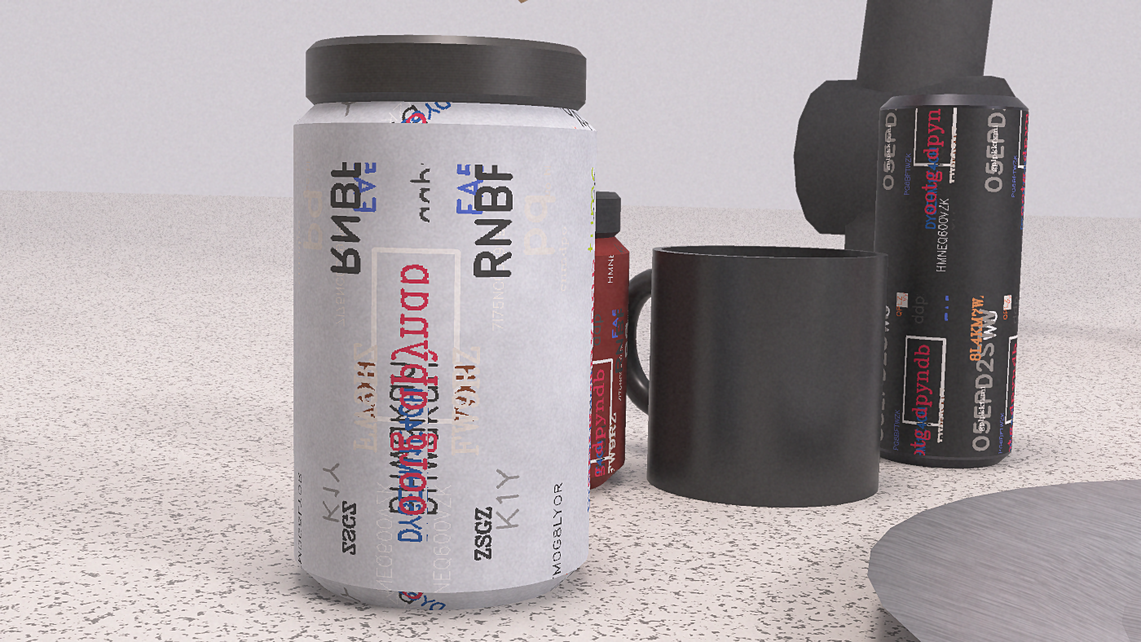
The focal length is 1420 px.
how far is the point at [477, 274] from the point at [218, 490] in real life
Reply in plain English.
Roughly 17.5 centimetres in a straight line.
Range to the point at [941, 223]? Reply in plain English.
The point at [941, 223] sits about 50.3 centimetres away.
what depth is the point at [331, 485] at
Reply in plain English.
Its depth is about 33.6 centimetres.
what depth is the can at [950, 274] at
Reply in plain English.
50.4 centimetres, roughly.
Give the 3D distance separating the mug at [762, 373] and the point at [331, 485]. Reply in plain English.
Close to 16.1 centimetres.
